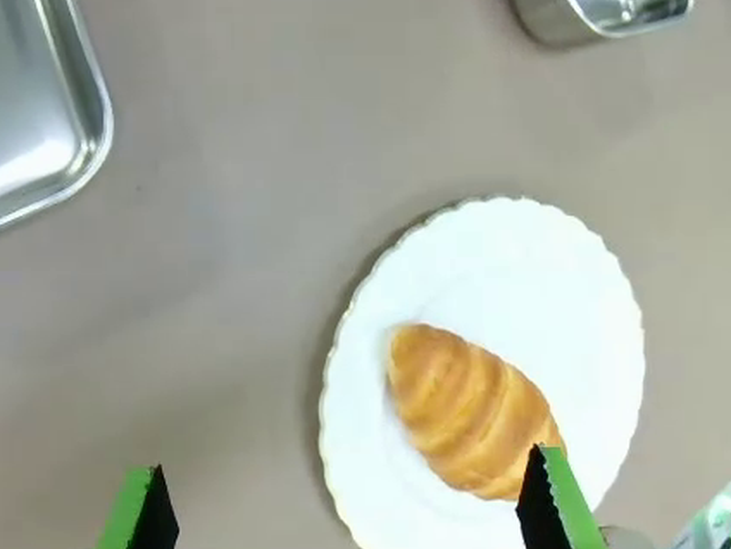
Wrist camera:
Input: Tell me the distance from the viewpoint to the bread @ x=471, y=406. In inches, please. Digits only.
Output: 11.9
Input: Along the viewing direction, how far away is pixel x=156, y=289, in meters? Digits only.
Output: 0.272
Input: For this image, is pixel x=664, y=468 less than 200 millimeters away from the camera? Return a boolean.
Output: false
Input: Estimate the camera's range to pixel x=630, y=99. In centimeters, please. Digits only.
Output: 38.9
